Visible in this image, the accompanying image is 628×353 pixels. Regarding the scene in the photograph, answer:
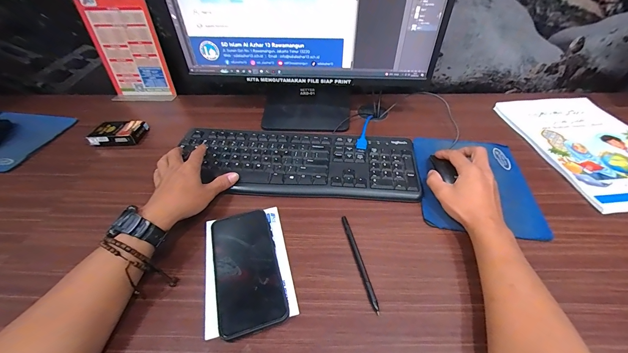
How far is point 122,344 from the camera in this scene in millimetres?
308

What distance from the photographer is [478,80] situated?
0.680 m

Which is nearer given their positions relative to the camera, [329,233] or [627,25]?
[329,233]

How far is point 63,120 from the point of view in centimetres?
63.0

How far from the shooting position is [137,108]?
2.097 ft

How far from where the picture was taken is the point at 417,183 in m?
0.440

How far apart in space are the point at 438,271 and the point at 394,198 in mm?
123

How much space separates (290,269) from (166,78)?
604 mm

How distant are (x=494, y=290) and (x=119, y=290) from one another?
414mm

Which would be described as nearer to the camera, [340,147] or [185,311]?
[185,311]

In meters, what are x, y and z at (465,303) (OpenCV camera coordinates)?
(0.181, 0.152, 0.326)

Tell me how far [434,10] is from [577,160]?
14.39 inches

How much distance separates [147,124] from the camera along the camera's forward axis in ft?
1.963

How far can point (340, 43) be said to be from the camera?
1.670ft

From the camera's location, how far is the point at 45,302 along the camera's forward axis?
0.275 metres

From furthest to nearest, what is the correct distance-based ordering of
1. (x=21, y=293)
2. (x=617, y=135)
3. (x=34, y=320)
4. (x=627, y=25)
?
1. (x=627, y=25)
2. (x=617, y=135)
3. (x=21, y=293)
4. (x=34, y=320)

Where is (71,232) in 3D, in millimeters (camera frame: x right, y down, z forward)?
(-374, 86, 420)

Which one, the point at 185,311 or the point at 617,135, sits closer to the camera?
the point at 185,311

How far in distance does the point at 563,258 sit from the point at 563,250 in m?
0.013

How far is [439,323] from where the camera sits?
31.3 cm

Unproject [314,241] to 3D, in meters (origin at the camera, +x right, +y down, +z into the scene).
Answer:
(0.000, 0.094, 0.391)

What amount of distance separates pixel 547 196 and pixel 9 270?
2.632 ft

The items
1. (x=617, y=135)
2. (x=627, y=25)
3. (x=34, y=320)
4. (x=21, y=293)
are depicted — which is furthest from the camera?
(x=627, y=25)
